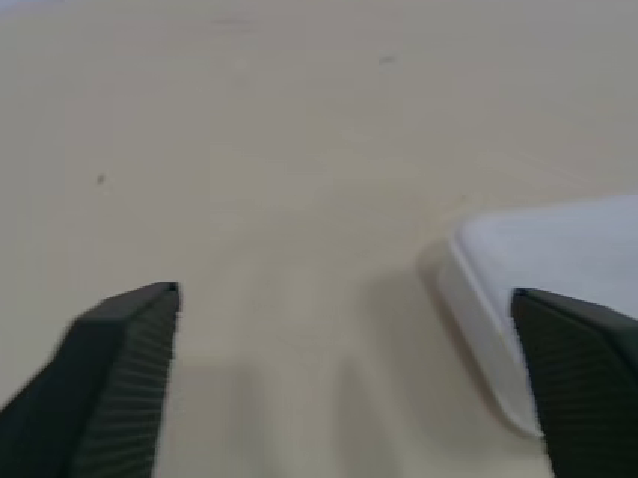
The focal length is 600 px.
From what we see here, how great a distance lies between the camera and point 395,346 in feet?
0.656

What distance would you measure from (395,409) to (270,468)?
0.139 feet

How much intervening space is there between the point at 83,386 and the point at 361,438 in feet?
0.409

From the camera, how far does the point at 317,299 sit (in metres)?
0.218

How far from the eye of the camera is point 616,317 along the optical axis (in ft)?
0.264

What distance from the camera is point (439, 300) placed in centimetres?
21.4

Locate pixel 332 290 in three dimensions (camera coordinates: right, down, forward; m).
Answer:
(0.005, 0.019, 0.220)

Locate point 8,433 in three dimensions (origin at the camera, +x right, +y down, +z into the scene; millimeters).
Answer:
(-33, 21, 61)

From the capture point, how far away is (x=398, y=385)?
0.189 m

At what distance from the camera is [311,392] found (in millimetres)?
188

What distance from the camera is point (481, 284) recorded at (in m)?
0.189

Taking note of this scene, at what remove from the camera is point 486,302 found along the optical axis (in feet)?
0.606

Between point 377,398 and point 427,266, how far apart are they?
0.062 metres

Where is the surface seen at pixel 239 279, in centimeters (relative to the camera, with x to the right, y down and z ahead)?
(-3.0, 1.6, 22.6)

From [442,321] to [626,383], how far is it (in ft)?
0.452

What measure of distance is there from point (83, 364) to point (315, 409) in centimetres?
12.4

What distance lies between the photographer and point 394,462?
6.65 inches
